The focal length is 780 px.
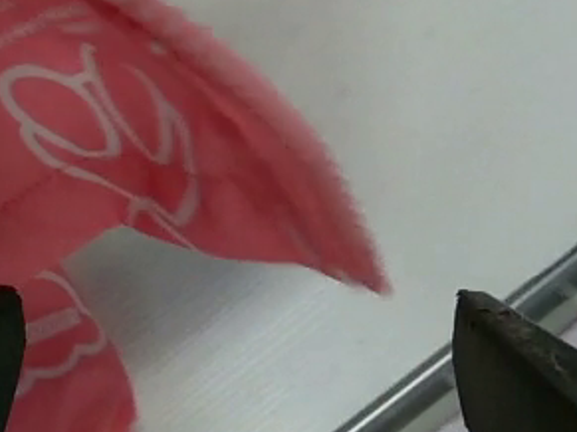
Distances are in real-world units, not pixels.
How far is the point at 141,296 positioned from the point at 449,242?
4.42 inches

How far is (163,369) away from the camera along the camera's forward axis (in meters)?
0.234

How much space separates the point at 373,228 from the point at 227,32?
0.294 feet

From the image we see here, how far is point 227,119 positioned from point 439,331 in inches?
7.32

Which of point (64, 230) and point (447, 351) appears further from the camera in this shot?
point (447, 351)

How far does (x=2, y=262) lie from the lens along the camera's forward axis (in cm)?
16.3

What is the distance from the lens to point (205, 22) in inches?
7.09

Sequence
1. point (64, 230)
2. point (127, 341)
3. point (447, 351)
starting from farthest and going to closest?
point (447, 351), point (127, 341), point (64, 230)

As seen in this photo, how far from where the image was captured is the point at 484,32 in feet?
0.747

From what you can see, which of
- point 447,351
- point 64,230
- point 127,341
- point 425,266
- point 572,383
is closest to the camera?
point 572,383

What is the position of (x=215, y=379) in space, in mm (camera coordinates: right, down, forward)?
(-24, 52, 249)

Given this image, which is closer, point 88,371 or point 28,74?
point 28,74

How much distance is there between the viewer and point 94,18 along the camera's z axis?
130mm

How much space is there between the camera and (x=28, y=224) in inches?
6.33

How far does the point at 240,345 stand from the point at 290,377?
1.19 inches

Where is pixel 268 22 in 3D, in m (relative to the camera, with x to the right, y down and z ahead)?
(-0.005, -0.047, 0.189)

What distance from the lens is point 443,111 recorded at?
0.237 m

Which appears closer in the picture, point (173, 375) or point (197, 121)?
point (197, 121)

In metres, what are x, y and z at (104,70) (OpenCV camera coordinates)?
(-0.033, -0.026, 0.138)

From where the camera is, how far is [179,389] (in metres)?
0.243

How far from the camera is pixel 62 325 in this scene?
18.5 centimetres

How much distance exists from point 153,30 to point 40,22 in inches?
0.87

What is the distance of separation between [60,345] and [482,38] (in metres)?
0.145
